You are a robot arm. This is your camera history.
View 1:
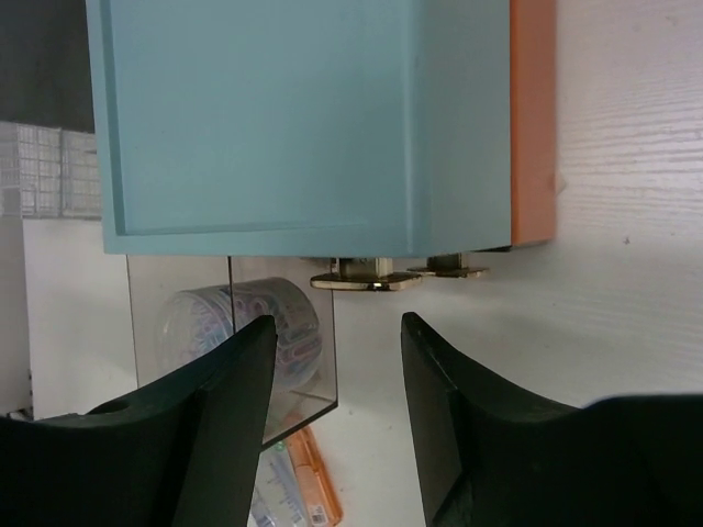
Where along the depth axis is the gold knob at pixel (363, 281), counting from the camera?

Around 0.146 m.

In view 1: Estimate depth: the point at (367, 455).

About 0.304 m.

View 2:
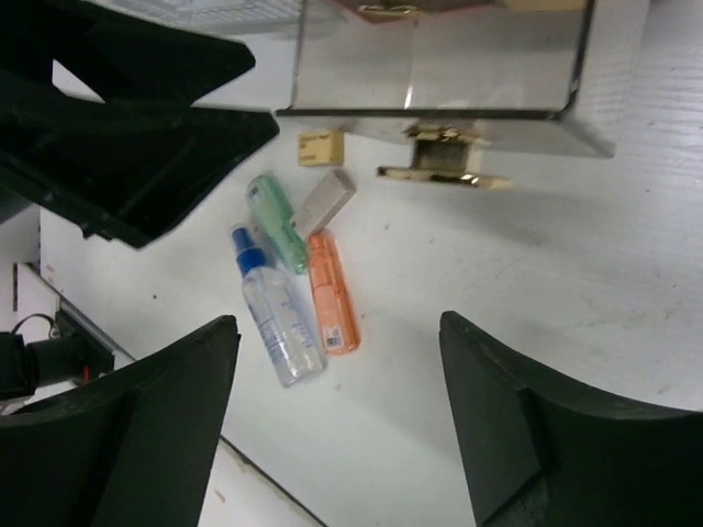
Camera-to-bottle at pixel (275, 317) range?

About 0.315 m.

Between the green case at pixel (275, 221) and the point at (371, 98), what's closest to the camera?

The point at (371, 98) is nearer the lens.

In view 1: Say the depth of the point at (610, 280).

The point at (610, 280) sits about 0.206 m away.

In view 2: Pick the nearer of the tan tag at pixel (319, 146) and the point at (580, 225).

The point at (580, 225) is the nearer one.

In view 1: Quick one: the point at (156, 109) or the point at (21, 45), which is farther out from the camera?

The point at (21, 45) lies farther out.

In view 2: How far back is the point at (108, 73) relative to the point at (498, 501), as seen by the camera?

About 0.123 m further away.

